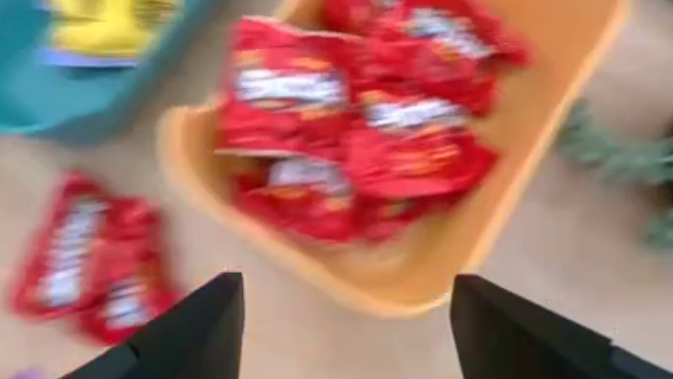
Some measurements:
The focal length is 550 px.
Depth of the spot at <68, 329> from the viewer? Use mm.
About 284 millimeters.

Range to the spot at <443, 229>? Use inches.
The spot at <443, 229> sits about 11.7 inches away.

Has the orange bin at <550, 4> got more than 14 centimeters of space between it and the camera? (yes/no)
yes

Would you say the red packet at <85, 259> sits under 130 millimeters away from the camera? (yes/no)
no

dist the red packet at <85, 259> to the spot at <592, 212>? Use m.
0.277 meters or so.

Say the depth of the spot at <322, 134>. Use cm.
27.3 centimeters or so.

